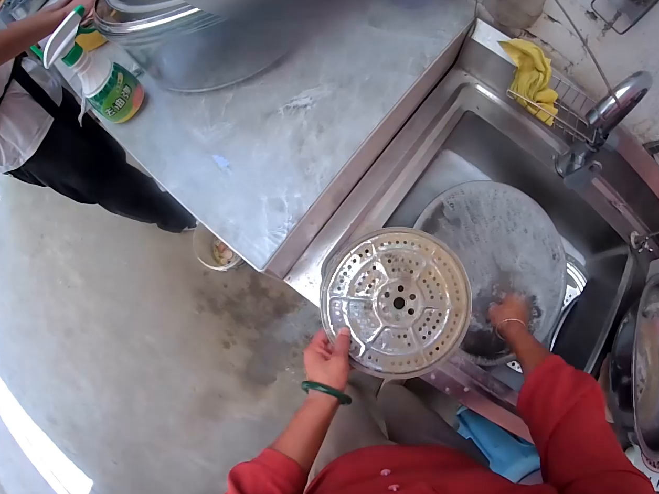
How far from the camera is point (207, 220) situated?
376mm

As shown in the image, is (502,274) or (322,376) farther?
(502,274)

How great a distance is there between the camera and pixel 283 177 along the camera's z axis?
1.247 ft

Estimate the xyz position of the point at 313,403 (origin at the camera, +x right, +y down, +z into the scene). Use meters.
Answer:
(-0.024, 0.206, 0.387)

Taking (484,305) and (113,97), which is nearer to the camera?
(113,97)

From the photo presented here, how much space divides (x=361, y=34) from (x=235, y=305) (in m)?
1.131

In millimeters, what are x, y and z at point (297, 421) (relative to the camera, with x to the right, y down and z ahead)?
(-45, 225, 370)

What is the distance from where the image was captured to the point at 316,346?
0.456 m

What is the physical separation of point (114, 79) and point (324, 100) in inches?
11.93

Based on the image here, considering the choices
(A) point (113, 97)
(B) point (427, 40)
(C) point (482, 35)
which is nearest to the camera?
(A) point (113, 97)

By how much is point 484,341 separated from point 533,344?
0.136 metres

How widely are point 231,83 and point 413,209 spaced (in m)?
0.477

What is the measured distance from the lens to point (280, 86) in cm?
40.4

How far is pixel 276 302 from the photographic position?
50.25 inches

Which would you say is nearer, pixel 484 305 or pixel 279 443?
pixel 279 443

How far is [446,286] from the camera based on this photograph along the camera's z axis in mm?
485

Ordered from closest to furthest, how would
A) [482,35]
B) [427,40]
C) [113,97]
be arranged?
[113,97] → [427,40] → [482,35]

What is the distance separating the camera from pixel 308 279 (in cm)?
50.0

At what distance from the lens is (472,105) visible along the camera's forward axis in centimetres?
55.8

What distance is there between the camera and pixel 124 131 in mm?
408

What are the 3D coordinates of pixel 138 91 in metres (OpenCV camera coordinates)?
(-0.291, -0.224, 0.377)

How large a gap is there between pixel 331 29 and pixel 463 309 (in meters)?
0.494

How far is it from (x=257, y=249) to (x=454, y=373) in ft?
1.167
